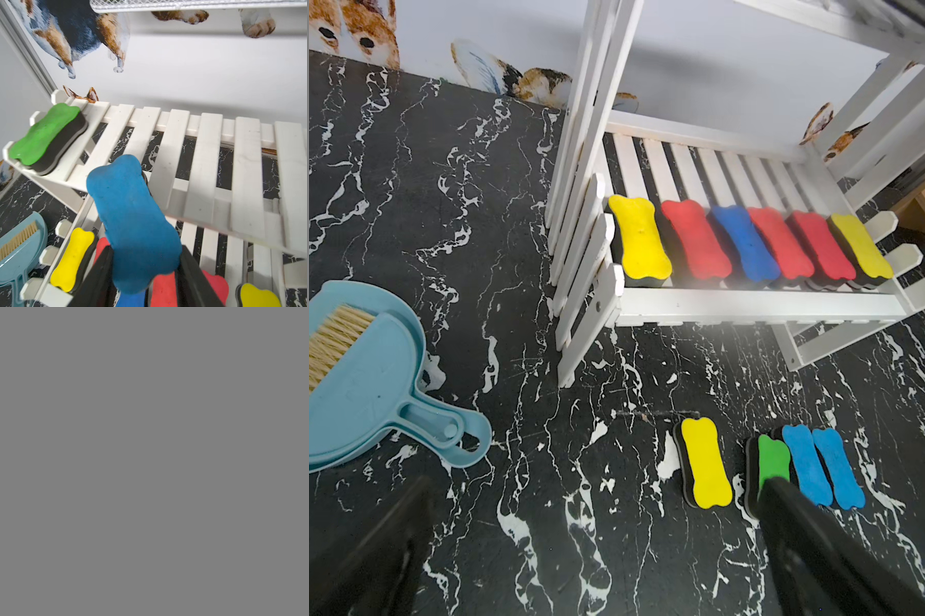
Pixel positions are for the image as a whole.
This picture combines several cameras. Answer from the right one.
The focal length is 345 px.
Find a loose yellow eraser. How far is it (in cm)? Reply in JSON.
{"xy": [703, 460], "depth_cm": 31.5}
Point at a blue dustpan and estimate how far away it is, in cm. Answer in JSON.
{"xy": [329, 384], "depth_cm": 26.9}
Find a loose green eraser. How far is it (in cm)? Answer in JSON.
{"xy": [773, 460], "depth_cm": 33.2}
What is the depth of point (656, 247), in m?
0.244
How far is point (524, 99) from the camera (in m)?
0.558
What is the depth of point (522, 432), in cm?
30.3
